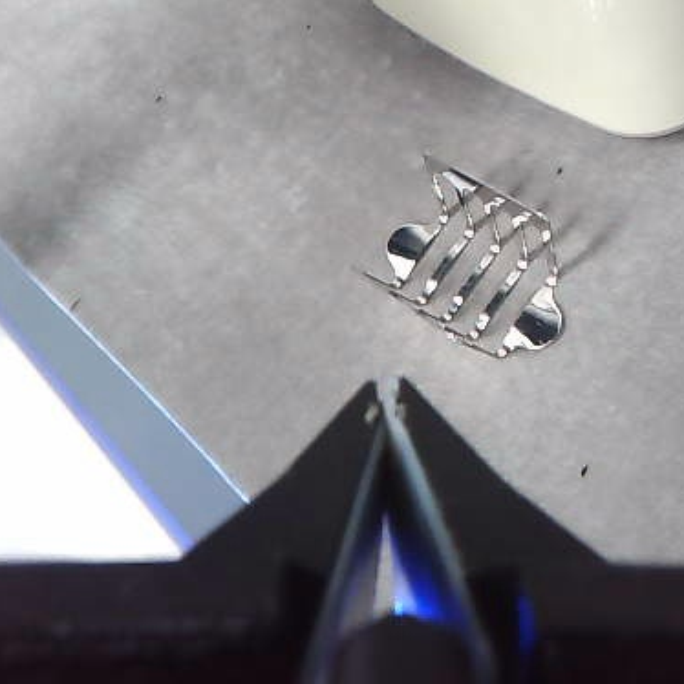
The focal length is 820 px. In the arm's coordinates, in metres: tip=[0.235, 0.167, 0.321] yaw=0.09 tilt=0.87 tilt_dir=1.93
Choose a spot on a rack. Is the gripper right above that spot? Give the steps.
Rack: at (472, 266)
Going straight down, the gripper lands at: (576, 585)
Gap right in the image ≈ -0.042 m
Gap up in the image ≈ 0.165 m
Image right, in the arm's axes = (cos(yaw), sin(yaw)) = (cos(0.09), sin(0.09)) = (0.996, 0.090)
Image up, in the arm's axes = (-sin(yaw), cos(yaw)) = (-0.090, 0.996)
Move = gap right · image right + gap up · image up = -0.042 · (0.996, 0.090) + 0.165 · (-0.090, 0.996) = (-0.057, 0.161) m
New position = tip + move = (0.235, 0.167) + (-0.057, 0.161) = (0.178, 0.328) m
Distance to move = √((-0.057)² + 0.161²) = 0.171 m
Lined up (within 0.02 m)? 0.171 ≥ 0.02, so no
